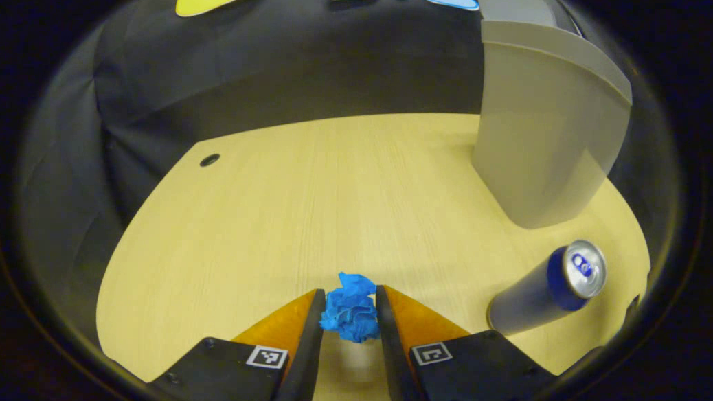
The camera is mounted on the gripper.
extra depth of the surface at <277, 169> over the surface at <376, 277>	17 cm
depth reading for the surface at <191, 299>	20 cm
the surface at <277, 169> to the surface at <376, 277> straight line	29 cm
